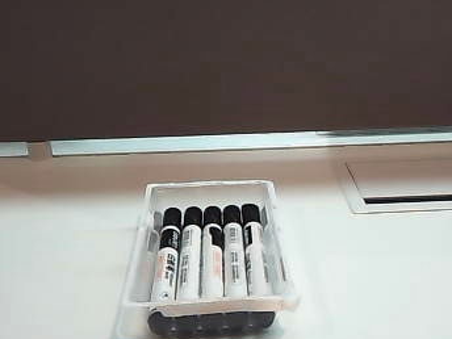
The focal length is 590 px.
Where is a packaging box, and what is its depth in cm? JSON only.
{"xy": [134, 284], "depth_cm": 37.2}
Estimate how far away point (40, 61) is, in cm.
56.8
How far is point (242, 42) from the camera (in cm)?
56.9
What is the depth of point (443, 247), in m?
0.453
